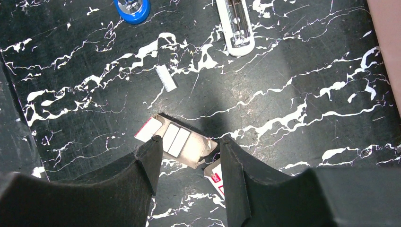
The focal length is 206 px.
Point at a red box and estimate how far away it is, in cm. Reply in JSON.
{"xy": [216, 178], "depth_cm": 21.6}
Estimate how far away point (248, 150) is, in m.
0.235
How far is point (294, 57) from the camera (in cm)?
22.5
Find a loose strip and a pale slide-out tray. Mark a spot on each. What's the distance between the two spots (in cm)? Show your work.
Loose strip: pixel (166, 77), depth ~ 23.8 cm
Pale slide-out tray: pixel (198, 151), depth ~ 23.7 cm
Difference in the image plane ~ 9.3 cm
Depth difference = 23.8 - 23.7 = 0.1 cm
Total distance = sqrt(difference in the image plane**2 + depth difference**2) = sqrt(9.3**2 + 0.1**2) = 9.3 cm
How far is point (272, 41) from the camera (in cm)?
22.6
